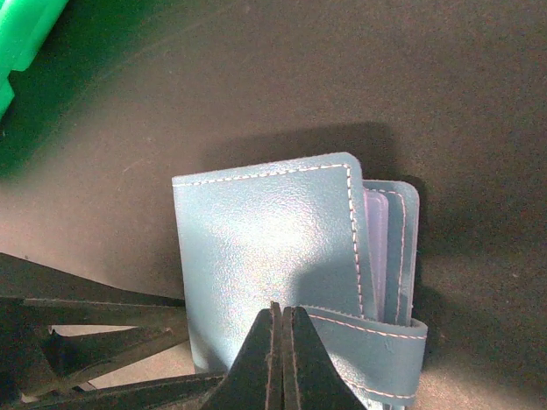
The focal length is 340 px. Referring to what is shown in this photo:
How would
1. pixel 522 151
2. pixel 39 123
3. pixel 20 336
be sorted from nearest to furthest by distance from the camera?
pixel 522 151, pixel 20 336, pixel 39 123

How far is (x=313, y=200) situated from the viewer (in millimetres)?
92

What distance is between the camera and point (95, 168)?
0.170m

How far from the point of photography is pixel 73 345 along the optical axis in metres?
0.136

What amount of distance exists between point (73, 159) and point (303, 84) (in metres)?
0.135

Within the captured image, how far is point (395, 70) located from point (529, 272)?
0.208 ft

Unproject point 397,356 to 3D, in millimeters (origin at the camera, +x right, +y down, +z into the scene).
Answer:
(31, 38, 85)

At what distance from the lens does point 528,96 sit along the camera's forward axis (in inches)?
3.22

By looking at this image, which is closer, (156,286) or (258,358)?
(258,358)

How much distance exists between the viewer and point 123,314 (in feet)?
0.389

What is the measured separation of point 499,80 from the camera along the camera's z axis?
3.32 inches

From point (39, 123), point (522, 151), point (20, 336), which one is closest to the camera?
point (522, 151)

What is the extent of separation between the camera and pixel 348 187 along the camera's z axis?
87 mm

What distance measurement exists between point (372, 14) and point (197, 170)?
81 millimetres

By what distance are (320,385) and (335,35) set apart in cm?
9.4

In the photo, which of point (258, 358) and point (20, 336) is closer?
point (258, 358)

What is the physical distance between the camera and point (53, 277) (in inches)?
4.42

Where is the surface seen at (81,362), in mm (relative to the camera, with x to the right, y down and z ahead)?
(-75, 61, 132)

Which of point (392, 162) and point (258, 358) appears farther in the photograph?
point (392, 162)

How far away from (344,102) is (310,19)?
2.8 centimetres

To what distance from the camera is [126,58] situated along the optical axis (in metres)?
0.149

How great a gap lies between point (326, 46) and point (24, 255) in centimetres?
22.6

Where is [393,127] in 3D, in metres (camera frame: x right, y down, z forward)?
(0.034, -0.022, 0.098)
